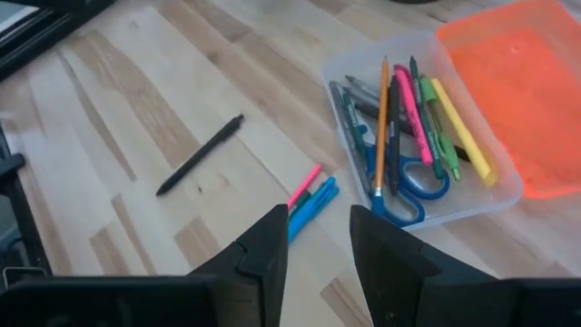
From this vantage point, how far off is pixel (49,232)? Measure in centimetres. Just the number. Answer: 37.3
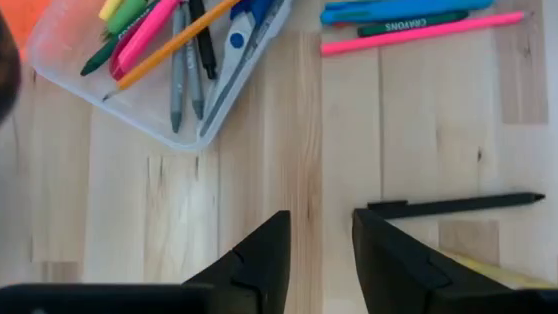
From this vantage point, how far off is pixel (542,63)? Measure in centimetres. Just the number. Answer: 24.5
